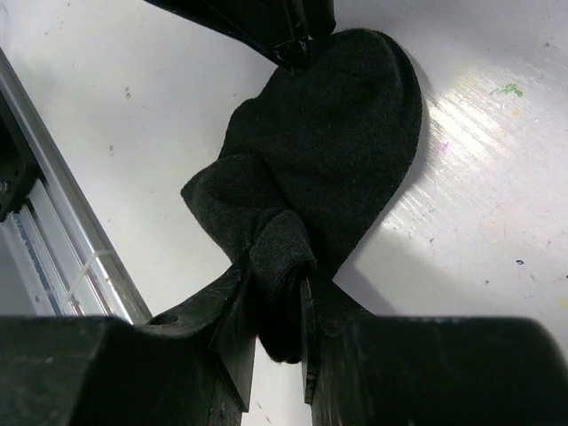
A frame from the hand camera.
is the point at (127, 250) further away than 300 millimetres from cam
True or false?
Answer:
false
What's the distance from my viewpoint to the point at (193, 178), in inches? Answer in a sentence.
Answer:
Seen from the camera, the point at (193, 178) lies at a depth of 6.5 inches.
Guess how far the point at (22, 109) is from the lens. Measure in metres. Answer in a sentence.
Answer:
The estimated depth of the point at (22, 109) from the camera is 0.315 metres.
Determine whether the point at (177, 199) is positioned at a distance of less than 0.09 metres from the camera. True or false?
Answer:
false
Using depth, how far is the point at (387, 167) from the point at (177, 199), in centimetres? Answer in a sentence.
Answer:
The vector from the point at (387, 167) to the point at (177, 199) has a length of 12.9 centimetres.
